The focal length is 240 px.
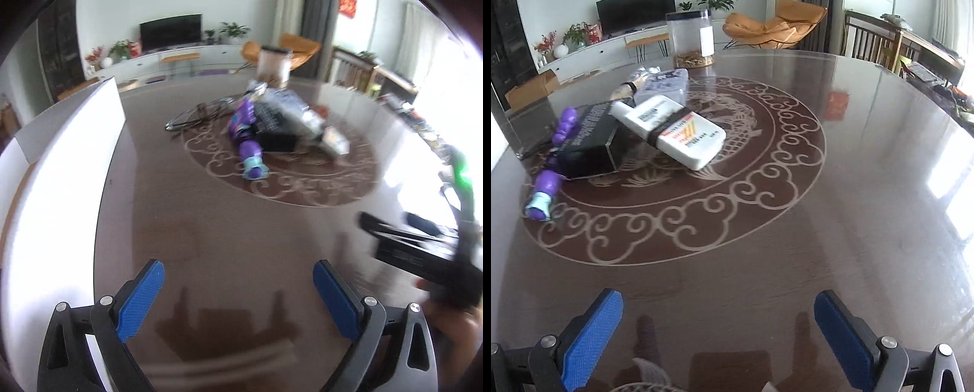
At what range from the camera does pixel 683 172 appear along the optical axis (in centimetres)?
20.9

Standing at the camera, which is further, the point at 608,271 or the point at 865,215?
the point at 865,215

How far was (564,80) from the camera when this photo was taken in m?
2.392

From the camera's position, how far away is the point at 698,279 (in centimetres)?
14.2

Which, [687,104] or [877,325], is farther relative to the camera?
[687,104]

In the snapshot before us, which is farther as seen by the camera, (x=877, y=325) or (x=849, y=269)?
(x=849, y=269)

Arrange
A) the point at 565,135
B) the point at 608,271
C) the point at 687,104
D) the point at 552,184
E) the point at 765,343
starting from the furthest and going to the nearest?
the point at 687,104
the point at 565,135
the point at 552,184
the point at 608,271
the point at 765,343

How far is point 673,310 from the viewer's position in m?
0.128

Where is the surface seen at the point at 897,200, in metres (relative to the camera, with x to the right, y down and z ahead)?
(0.163, -0.001, 0.191)

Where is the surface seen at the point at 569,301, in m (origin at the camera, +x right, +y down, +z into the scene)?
(-0.116, 0.072, 0.126)

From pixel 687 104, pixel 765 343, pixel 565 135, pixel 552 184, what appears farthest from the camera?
pixel 687 104

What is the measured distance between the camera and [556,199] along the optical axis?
192 millimetres

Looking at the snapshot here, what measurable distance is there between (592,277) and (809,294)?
0.150m

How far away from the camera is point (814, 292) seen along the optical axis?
0.135 metres

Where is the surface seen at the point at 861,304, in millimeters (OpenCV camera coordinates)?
(87, 69, 128)

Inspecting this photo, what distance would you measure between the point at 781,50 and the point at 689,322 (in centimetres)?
66.1

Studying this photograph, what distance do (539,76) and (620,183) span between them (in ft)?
10.637

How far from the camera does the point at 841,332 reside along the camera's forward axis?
0.082m

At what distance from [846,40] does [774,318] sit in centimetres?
301.8

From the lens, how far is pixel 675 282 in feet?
0.461

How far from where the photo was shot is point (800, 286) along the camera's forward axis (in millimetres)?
139

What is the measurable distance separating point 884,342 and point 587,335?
0.116 metres

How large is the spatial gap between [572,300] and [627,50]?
3287mm
